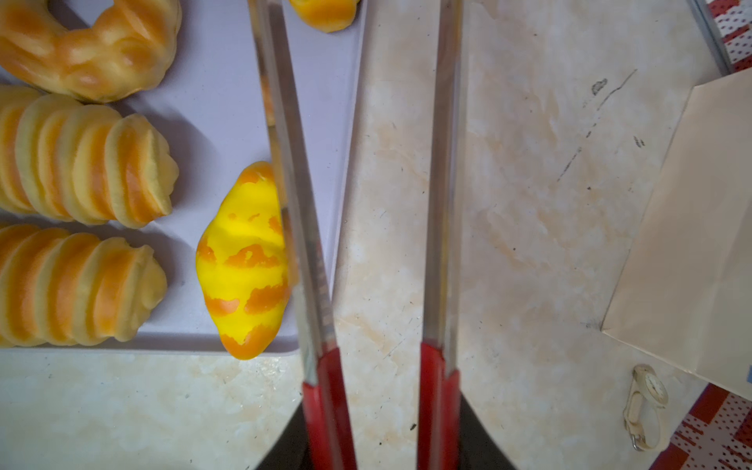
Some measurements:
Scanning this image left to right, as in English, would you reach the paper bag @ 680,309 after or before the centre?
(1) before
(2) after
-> 2
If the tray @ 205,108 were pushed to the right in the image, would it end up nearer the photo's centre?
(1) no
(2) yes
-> 2
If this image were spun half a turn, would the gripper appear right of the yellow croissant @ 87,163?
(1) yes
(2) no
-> 2
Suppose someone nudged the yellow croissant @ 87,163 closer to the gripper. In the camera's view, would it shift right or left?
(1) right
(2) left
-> 1
